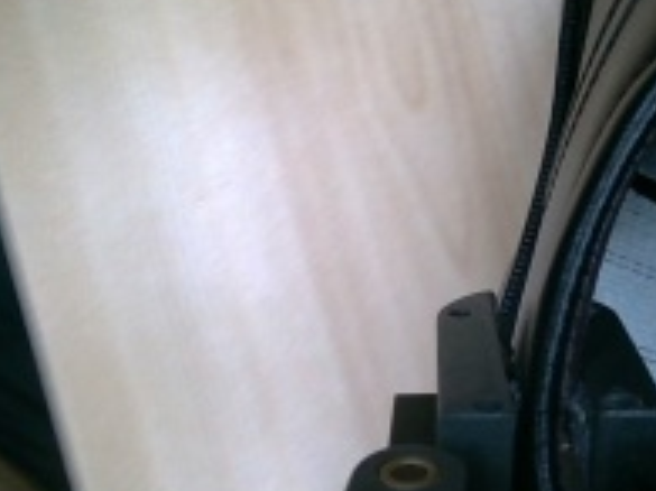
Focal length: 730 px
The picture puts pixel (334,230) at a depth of 21.7 cm.
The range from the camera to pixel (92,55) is 24.0 cm.
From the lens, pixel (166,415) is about 22.1 cm away.
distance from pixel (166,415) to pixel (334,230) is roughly 7.2 cm
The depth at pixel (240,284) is 22.1 cm.
